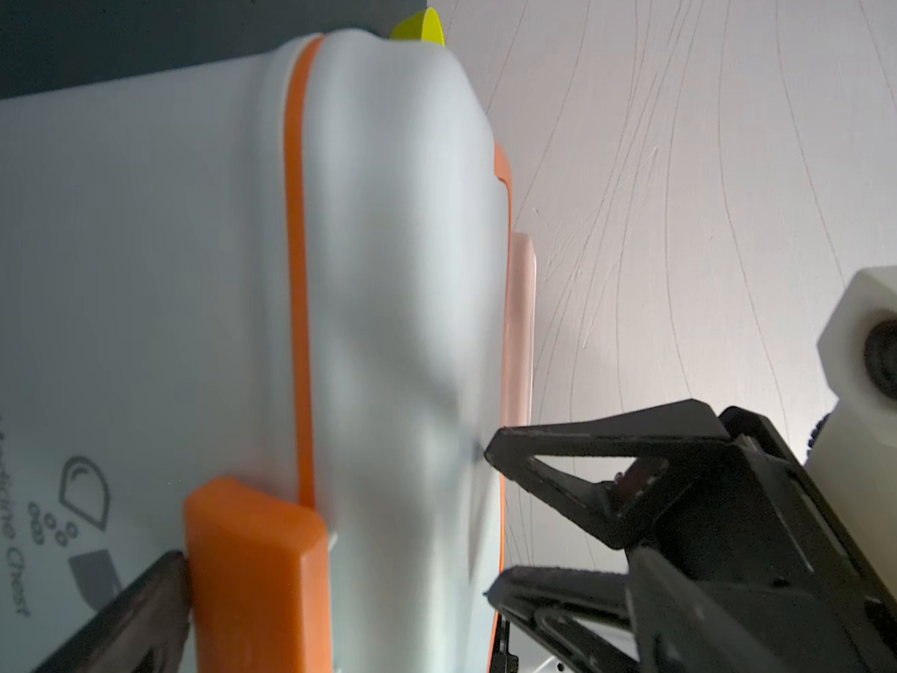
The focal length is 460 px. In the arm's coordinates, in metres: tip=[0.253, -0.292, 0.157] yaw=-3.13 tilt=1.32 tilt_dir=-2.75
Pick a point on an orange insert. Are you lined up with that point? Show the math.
Orange insert: pixel (258, 542)
Going straight down, the gripper lands at: (409, 581)
Error right in the picture ~ -0.019 m
Error up in the picture ~ 0.015 m
Picture right, in the arm's axes = (cos(yaw), sin(yaw)) = (cos(-3.13), sin(-3.13)) = (-1.000, -0.012)
Picture up, in the arm's axes = (-sin(yaw), cos(yaw)) = (0.012, -1.000)
Move = error right * picture right + error up * picture up = -0.019 * (-1.000, -0.012) + 0.015 * (0.012, -1.000) = (0.019, -0.015) m
New position = tip + move = (0.253, -0.292) + (0.019, -0.015) = (0.272, -0.307) m
Length of the move = sqrt(0.019**2 + (-0.015)**2) = 0.024 m
Lined up (within 0.02 m)? 0.024 >= 0.02, so no
